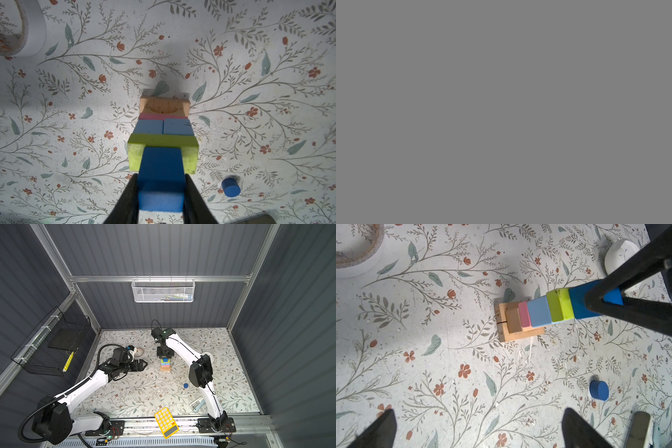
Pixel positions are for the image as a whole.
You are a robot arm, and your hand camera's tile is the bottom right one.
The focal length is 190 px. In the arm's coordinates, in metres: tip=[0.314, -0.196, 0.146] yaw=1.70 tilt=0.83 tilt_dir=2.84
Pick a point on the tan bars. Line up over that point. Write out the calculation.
Tan bars: pixel (511, 322)
Spot straight below the gripper: (428, 391)
Offset right in the picture ≈ 0.099 m
Offset up in the picture ≈ 0.078 m
Picture right, in the arm's axes = (cos(yaw), sin(yaw)) = (cos(1.70), sin(1.70)) = (-0.129, 0.992)
Picture up, in the arm's axes = (-sin(yaw), cos(yaw)) = (-0.992, -0.129)
Move = offset right * picture right + offset up * picture up = 0.099 * (-0.129, 0.992) + 0.078 * (-0.992, -0.129) = (-0.090, 0.088) m
Target = tip + move = (0.314, -0.196) + (-0.090, 0.088) = (0.224, -0.108) m
Length of the move = sqrt((-0.090)^2 + 0.088^2) = 0.126 m
Lined up to begin with (within 0.02 m)? 0.126 >= 0.02, so no
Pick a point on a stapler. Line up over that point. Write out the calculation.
Stapler: pixel (638, 436)
Spot straight below the gripper: (428, 391)
Offset right in the picture ≈ 0.371 m
Offset up in the picture ≈ -0.088 m
Picture right, in the arm's axes = (cos(yaw), sin(yaw)) = (cos(1.70), sin(1.70)) = (-0.129, 0.992)
Picture up, in the arm's axes = (-sin(yaw), cos(yaw)) = (-0.992, -0.129)
Move = offset right * picture right + offset up * picture up = 0.371 * (-0.129, 0.992) + (-0.088) * (-0.992, -0.129) = (0.039, 0.379) m
Target = tip + move = (0.314, -0.196) + (0.039, 0.379) = (0.353, 0.183) m
Length of the move = sqrt(0.039^2 + 0.379^2) = 0.381 m
Lined up to begin with (within 0.02 m)? 0.381 >= 0.02, so no
